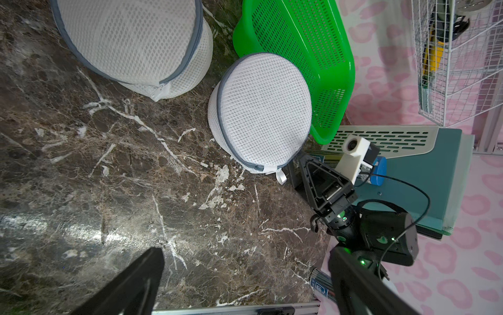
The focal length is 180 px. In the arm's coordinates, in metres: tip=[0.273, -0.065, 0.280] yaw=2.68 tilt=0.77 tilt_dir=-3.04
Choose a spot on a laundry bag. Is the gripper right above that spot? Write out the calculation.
Laundry bag: at (144, 43)
Spot straight below the gripper: (146, 178)
Error right in the picture ≈ -0.014 m
Error up in the picture ≈ 0.161 m
Picture right, in the arm's axes = (cos(yaw), sin(yaw)) = (cos(2.68), sin(2.68)) = (-0.895, 0.445)
Picture up, in the arm's axes = (-sin(yaw), cos(yaw)) = (-0.445, -0.895)
Move = error right × picture right + error up × picture up = -0.014 × (-0.895, 0.445) + 0.161 × (-0.445, -0.895) = (-0.059, -0.150) m
New position = tip + move = (0.273, -0.065) + (-0.059, -0.150) = (0.214, -0.215) m
Distance to move = √((-0.059)² + (-0.150)²) = 0.161 m
Lined up (within 0.02 m)? 0.161 ≥ 0.02, so no
